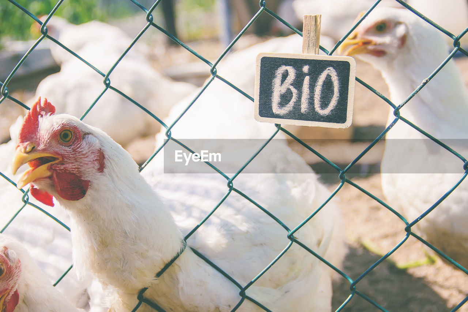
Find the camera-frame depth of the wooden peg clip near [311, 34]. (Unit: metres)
It's 0.358 m away.

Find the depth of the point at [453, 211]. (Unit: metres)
It's 0.571 m away.

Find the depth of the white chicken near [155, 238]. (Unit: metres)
It's 0.436 m away.

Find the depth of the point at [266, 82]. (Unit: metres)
It's 0.376 m away.

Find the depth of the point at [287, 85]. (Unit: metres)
It's 0.374 m away.

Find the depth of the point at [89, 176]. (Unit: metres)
It's 0.414 m away.

